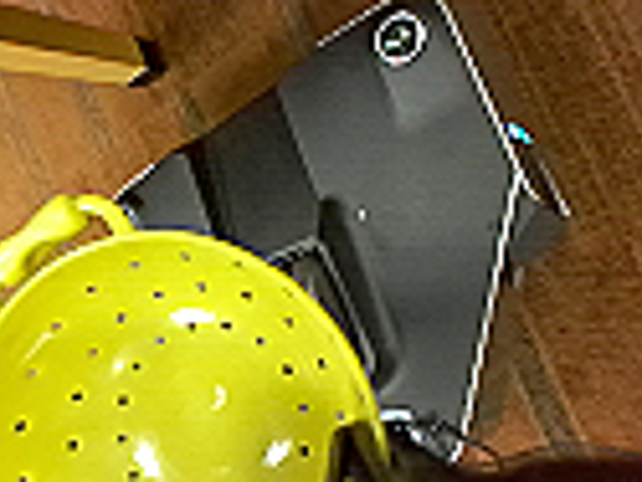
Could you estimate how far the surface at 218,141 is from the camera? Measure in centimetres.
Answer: 72.6 cm.
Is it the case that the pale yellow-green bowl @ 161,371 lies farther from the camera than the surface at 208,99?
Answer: Nope.
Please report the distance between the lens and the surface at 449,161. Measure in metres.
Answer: 0.513 m.
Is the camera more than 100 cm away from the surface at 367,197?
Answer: Nope.
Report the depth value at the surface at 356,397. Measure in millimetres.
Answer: 136 mm.
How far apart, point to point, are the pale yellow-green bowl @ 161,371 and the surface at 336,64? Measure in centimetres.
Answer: 48.9 cm.
